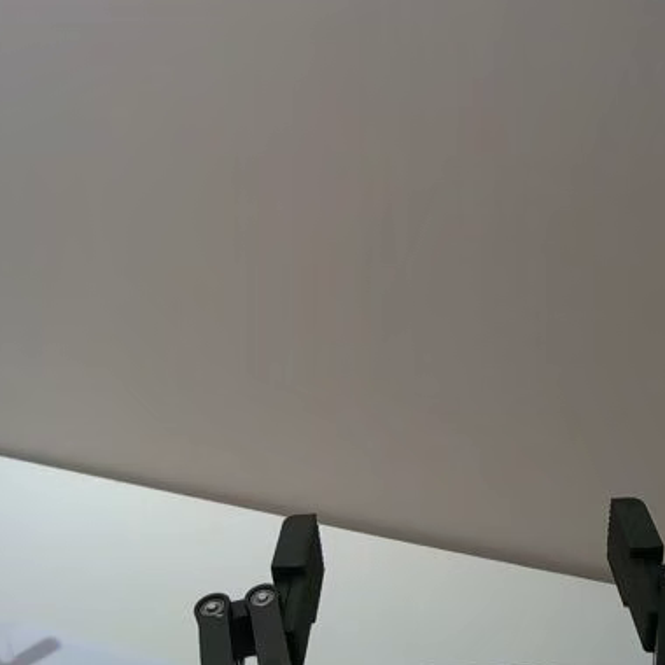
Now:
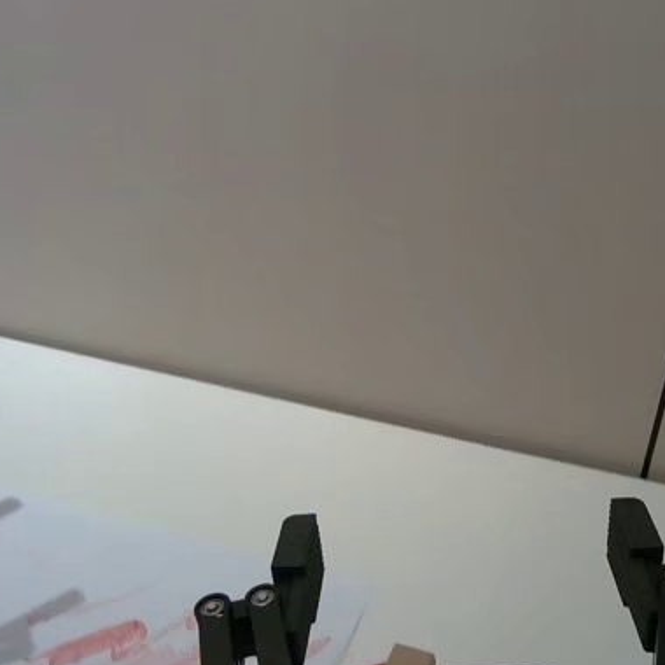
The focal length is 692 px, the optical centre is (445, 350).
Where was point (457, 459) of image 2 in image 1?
[495, 583]
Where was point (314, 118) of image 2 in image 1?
[346, 256]
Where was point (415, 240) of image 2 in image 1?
[446, 367]
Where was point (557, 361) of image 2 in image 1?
[591, 481]
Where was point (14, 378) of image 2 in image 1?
[54, 510]
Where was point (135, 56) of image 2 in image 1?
[179, 205]
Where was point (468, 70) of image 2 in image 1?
[492, 210]
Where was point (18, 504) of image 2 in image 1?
[56, 645]
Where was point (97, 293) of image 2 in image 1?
[136, 421]
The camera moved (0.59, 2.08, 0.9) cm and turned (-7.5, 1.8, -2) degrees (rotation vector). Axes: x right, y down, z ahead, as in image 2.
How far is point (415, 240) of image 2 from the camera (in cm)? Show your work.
Match in image 1: (446, 367)
Lens distortion: small
With the camera's turn undone = (446, 367) rotated by (7.5, -1.8, 2) degrees = (425, 276)
Parallax in y = 276 − 240 = 36 px
Pixels from centre = 276 − 350 = -74 px
Depth = (focal length × move down − pixels from centre × move ahead) ÷ parallax = (692 × 2.08 − (-74) × 0.9) ÷ 36 = (1439.36 − (-66.6)) ÷ 36 = 1505.96 ÷ 36 = 41.8 cm
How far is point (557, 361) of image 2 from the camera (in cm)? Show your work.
Match in image 1: (591, 481)
Lens distortion: small
With the camera's turn undone = (591, 481) rotated by (7.5, -1.8, 2) degrees = (563, 393)
Parallax in y = 393 − 361 = 32 px
Pixels from centre = 393 − 350 = 43 px
Depth = (focal length × move down − pixels from centre × move ahead) ÷ parallax = (692 × 2.08 − 43 × 0.9) ÷ 32 = (1439.36 − 38.7) ÷ 32 = 1400.66 ÷ 32 = 43.8 cm
